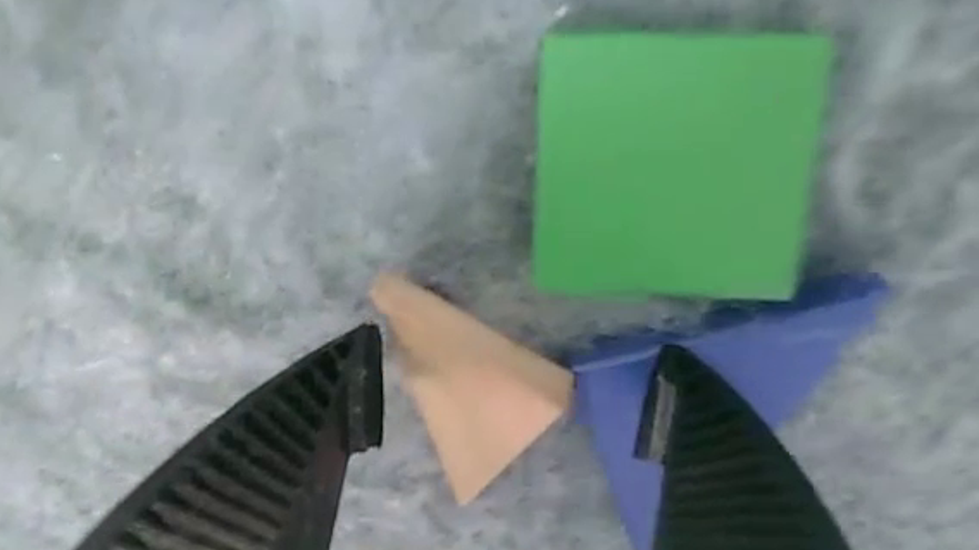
how wide would u say the green square is
=> ~1.3 in
How far does the dark blue triangle at (774, 350) sit from the green square at (678, 137)?
=> ~1.6 in
